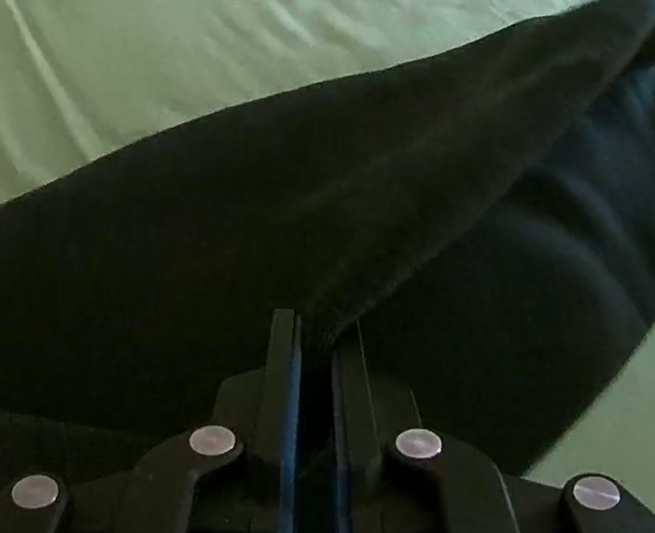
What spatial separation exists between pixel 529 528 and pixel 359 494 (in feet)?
0.077

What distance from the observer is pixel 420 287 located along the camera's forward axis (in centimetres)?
19.4

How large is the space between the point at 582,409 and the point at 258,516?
0.161 meters

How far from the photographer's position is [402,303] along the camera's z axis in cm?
19.1

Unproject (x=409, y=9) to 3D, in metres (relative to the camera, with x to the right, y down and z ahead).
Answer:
(0.044, -0.134, 0.278)

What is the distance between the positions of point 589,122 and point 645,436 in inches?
5.84

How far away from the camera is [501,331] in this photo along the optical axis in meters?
0.194

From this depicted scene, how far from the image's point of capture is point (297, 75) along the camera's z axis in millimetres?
239

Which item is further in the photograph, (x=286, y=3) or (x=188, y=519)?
(x=286, y=3)

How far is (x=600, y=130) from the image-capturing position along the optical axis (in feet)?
0.828

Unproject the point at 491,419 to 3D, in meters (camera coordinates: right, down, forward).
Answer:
(0.054, 0.052, 0.182)

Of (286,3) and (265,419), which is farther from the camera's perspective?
(286,3)

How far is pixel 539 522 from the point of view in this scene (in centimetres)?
6.9

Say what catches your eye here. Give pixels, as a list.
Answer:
- black pants [234,227]

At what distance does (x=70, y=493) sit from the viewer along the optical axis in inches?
2.75

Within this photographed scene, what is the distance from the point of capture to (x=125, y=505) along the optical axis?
66 millimetres

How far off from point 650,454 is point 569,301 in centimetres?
7.3

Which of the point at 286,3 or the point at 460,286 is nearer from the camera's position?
the point at 460,286
